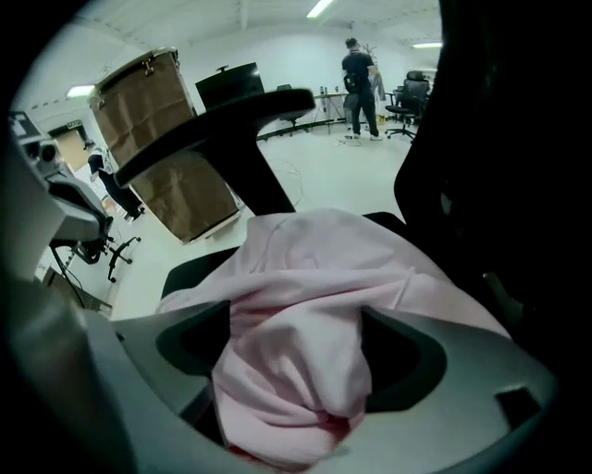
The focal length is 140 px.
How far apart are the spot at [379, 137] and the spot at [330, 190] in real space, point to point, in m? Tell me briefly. 1.962 m
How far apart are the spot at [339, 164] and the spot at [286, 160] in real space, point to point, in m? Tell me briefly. 0.724 m
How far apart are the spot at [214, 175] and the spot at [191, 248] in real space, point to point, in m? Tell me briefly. 0.650 m
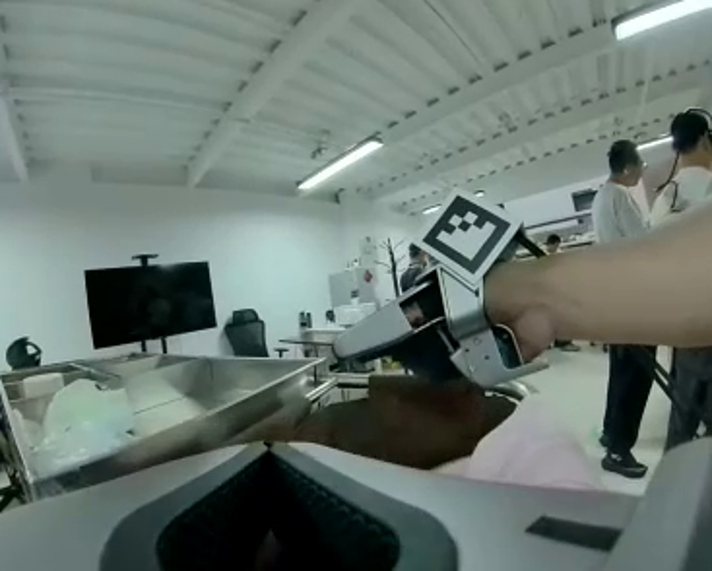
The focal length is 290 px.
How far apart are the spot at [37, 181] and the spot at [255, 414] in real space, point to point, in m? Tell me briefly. 3.472 m
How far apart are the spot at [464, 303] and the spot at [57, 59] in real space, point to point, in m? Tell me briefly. 2.504 m
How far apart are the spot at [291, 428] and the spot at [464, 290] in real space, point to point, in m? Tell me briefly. 0.264 m
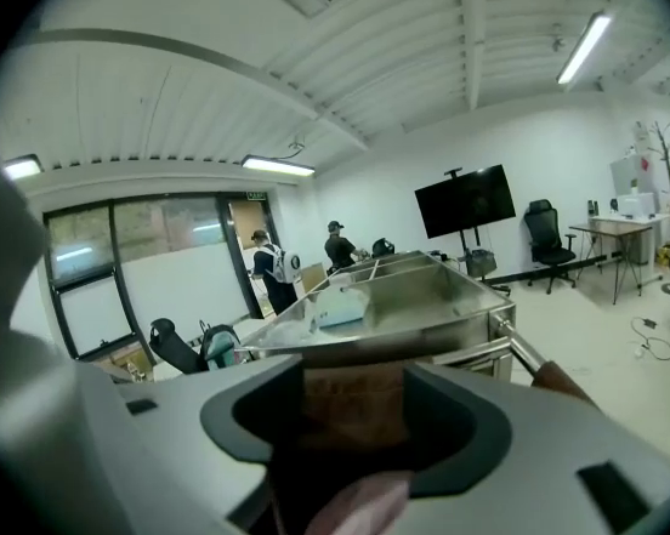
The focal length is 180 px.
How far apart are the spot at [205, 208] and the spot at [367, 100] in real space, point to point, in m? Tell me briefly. 2.889 m
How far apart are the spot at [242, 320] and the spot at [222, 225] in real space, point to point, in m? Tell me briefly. 1.623 m
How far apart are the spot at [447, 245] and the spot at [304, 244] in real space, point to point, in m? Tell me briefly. 2.636 m
